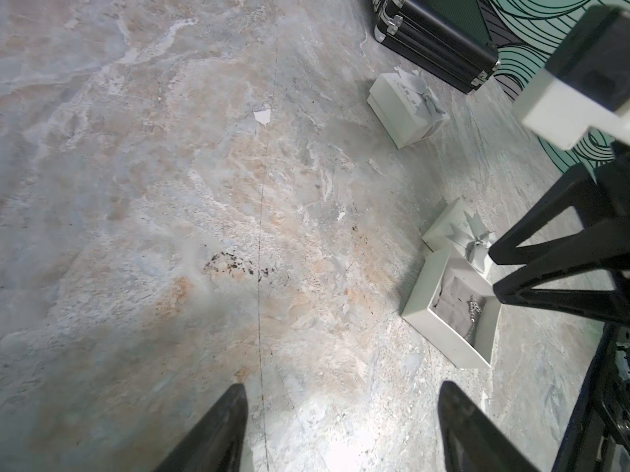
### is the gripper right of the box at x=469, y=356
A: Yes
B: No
B

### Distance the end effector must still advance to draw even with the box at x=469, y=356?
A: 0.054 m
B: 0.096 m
B

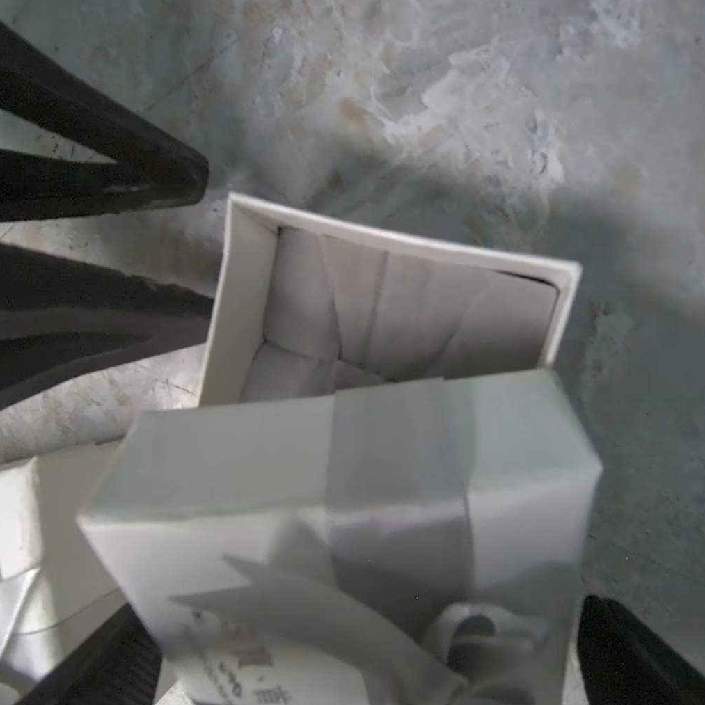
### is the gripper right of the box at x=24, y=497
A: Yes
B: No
A

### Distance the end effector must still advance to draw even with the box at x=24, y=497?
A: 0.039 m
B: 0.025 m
B

